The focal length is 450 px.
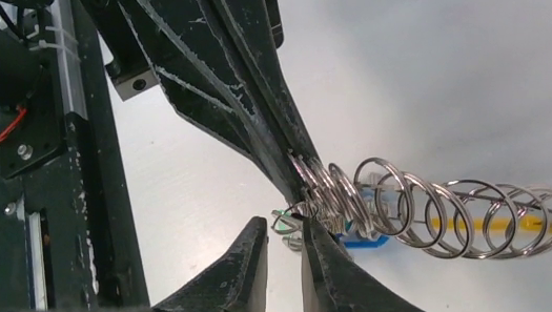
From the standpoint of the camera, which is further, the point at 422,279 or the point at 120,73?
the point at 422,279

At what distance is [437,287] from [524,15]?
0.651ft

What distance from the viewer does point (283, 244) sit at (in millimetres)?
307

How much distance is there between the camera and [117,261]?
14.24 inches

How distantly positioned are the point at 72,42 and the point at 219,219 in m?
0.279

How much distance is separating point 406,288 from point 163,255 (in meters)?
0.177

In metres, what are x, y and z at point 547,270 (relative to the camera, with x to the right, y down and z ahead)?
(0.152, 0.064, 0.245)

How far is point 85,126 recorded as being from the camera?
1.406 ft

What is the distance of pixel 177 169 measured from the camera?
0.366 meters

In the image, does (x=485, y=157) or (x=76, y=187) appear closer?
(x=485, y=157)

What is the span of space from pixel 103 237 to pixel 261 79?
0.902ft

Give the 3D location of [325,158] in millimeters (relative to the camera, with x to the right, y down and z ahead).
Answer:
(35, 2, 322)

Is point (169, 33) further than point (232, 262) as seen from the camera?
Yes

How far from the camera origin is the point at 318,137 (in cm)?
33.1

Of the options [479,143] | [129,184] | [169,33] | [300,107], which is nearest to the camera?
[169,33]

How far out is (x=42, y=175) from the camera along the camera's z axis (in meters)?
0.412

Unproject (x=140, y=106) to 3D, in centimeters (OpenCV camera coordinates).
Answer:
(-12.0, -4.4, 40.7)

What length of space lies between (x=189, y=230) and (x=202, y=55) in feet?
0.705

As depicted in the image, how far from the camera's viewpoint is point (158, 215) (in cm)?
35.4

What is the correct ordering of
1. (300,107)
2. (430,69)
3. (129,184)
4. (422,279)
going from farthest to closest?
(129,184) → (300,107) → (430,69) → (422,279)

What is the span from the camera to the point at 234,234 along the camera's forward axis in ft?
1.063

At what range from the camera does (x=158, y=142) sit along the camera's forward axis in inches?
15.11

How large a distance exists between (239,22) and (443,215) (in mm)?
88
